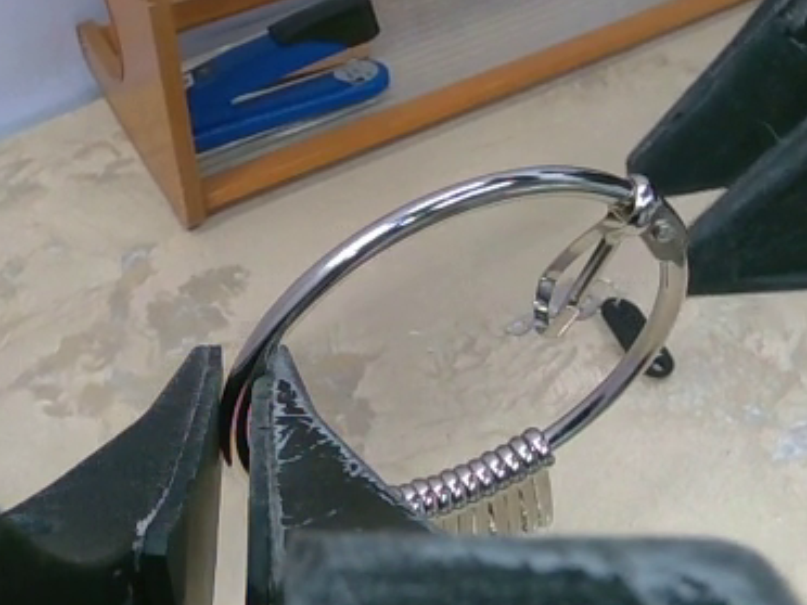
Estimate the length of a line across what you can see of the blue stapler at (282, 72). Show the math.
Real size ≈ 6.1 cm
Opposite edges: (267, 28), (299, 122)
Size in the image = √((299 − 267)² + (122 − 28)²) = 99 px
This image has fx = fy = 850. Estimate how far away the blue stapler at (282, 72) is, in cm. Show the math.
Depth = focal length × real size / size in the image = 850 × 6.1 / 99 = 52.4 cm
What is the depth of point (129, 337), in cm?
43.4
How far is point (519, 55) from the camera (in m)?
0.57
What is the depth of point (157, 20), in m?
0.37
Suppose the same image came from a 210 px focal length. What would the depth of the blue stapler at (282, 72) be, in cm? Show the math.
Depth = focal length × real size / size in the image = 210 × 6.1 / 99 = 12.9 cm
